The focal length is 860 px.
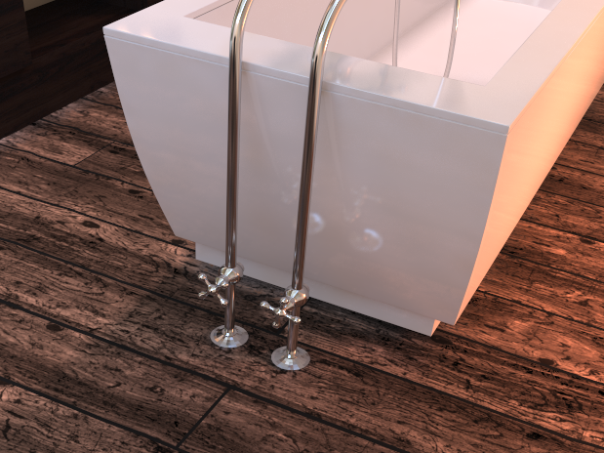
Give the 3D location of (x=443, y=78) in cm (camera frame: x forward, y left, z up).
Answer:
(157, -25, 26)

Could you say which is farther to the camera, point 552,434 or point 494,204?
point 552,434

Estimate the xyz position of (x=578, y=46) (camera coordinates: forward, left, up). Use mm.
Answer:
(1853, -583, 378)

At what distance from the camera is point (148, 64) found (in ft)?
5.56

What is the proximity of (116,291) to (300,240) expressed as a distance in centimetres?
61

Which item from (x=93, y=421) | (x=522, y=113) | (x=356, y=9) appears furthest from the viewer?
(x=356, y=9)

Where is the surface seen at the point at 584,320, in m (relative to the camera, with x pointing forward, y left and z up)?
(2.10, -0.69, -0.23)

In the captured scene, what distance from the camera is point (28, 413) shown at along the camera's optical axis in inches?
67.8

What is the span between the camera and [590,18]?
1934 mm

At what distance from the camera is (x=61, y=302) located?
2036 millimetres

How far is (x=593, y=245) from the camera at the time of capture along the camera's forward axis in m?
2.40

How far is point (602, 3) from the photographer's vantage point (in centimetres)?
203

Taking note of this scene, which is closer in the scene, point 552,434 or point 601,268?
point 552,434

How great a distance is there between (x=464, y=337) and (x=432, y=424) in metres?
0.31

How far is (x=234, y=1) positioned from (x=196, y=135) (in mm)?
353

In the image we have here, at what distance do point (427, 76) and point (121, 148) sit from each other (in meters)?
1.39

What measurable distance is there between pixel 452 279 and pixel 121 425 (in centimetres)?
73

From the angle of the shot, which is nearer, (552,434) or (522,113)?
(522,113)

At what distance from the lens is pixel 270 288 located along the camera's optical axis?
2.14 m

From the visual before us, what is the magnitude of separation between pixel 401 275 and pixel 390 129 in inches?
16.1

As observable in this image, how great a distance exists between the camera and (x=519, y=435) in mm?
1754

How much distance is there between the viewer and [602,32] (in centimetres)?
221

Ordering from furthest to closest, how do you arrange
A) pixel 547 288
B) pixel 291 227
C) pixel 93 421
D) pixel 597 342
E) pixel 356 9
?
pixel 356 9
pixel 547 288
pixel 597 342
pixel 291 227
pixel 93 421
